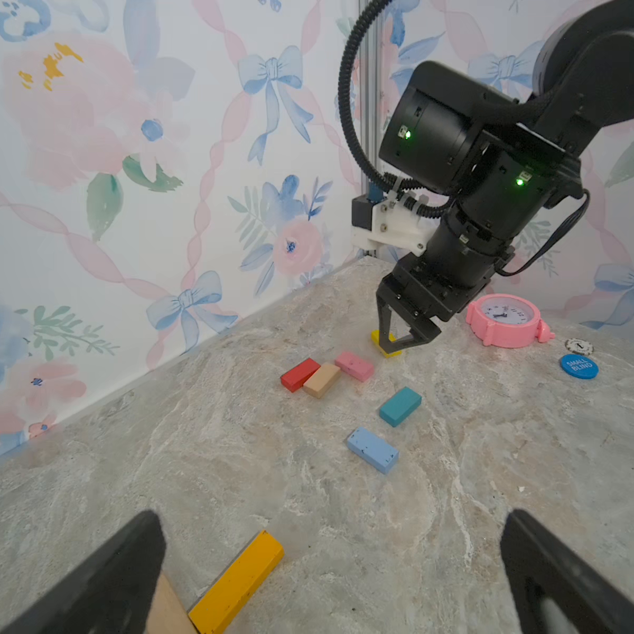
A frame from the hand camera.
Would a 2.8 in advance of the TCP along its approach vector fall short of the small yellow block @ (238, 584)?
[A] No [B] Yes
B
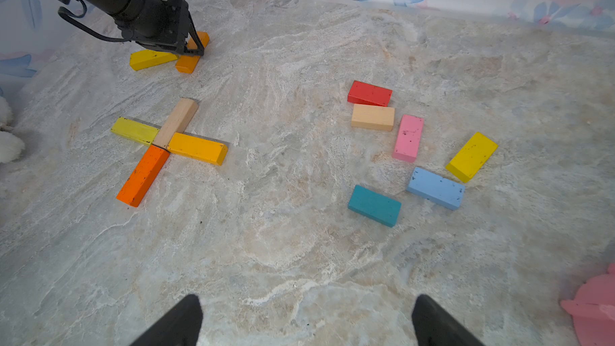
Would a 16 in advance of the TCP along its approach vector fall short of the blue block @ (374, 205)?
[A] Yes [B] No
B
